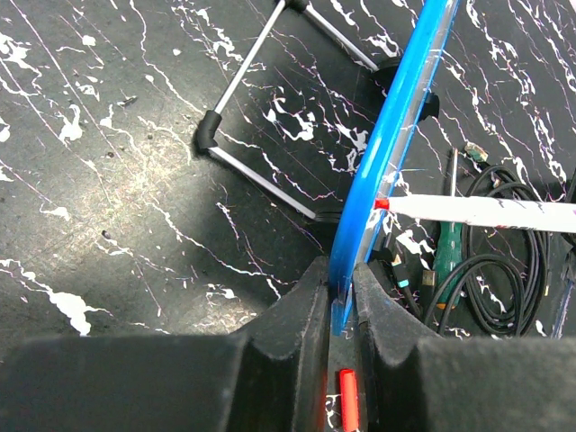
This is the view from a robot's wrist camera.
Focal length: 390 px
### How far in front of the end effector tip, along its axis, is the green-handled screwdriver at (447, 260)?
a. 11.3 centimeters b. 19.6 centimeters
a.

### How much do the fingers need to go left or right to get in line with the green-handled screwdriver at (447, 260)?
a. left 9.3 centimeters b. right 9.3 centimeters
b.

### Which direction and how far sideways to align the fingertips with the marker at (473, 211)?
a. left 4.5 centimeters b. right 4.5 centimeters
b.

